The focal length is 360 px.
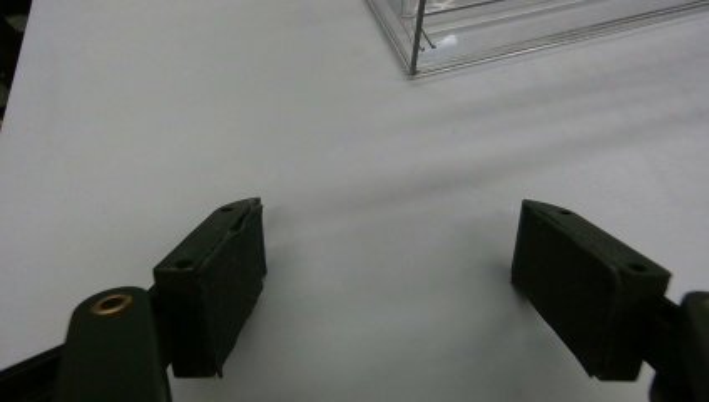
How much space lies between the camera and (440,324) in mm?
100

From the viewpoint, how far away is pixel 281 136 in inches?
5.13

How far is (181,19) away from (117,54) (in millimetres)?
32

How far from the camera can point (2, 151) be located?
12.9 centimetres

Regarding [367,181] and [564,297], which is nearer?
[564,297]

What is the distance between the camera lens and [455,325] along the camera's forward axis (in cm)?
10.0

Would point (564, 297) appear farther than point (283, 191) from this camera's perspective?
No

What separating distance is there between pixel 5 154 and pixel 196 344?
122 millimetres

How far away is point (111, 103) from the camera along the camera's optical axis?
13.8 centimetres

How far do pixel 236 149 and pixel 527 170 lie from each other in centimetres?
10.1

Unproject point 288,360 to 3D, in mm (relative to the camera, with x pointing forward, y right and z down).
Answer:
(95, -18, 42)

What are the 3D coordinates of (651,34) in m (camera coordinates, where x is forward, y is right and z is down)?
(0.155, 0.127, -0.072)

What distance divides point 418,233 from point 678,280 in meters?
0.070

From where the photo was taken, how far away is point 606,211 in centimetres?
11.5

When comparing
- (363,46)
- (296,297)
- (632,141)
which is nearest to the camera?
(296,297)

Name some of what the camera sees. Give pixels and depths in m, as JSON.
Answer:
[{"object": "box", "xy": [517, 32], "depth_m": 0.156}]

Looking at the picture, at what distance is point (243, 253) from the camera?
0.261 ft

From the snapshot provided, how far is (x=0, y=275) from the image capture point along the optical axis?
4.23 inches
